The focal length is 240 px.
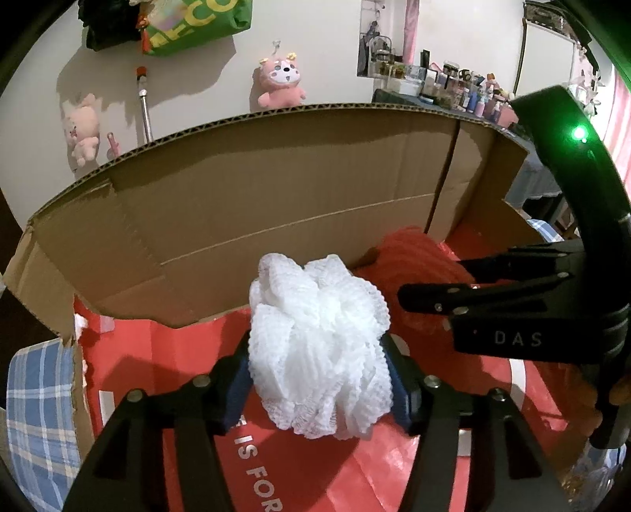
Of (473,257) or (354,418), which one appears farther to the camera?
(473,257)

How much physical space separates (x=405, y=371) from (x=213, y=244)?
0.385 ft

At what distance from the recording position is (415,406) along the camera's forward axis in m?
0.067

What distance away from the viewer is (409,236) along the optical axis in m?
0.181

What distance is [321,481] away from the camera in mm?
109

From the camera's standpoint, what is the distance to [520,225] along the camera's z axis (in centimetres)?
16.1

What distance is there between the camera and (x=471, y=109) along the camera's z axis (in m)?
0.794

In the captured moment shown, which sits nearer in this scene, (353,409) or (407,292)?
(353,409)

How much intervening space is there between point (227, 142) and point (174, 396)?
0.106 m

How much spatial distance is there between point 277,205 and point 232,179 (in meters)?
0.031

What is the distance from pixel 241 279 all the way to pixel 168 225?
0.219ft

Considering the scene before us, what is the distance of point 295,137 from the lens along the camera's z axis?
4.04 inches

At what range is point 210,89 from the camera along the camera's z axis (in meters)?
0.612

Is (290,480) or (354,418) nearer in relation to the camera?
(354,418)

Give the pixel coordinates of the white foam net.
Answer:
(320, 351)

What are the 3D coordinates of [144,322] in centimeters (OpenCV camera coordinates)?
(-12.6, 3.6, 14.2)

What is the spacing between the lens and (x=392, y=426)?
0.427ft

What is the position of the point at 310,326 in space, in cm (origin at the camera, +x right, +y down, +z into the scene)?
(-0.2, 2.1, 9.5)
